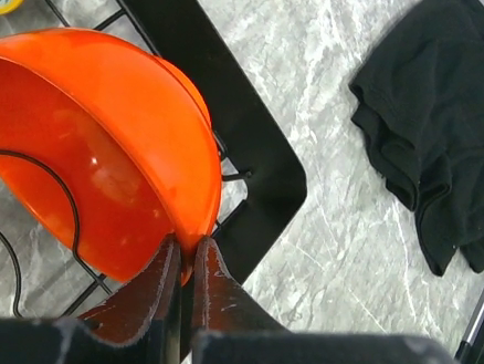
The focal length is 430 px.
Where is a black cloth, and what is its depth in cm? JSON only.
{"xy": [444, 115], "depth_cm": 40.1}
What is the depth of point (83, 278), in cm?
23.0
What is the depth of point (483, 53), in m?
0.415
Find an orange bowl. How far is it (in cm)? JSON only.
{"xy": [75, 99], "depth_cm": 11.6}
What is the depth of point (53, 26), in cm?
22.6
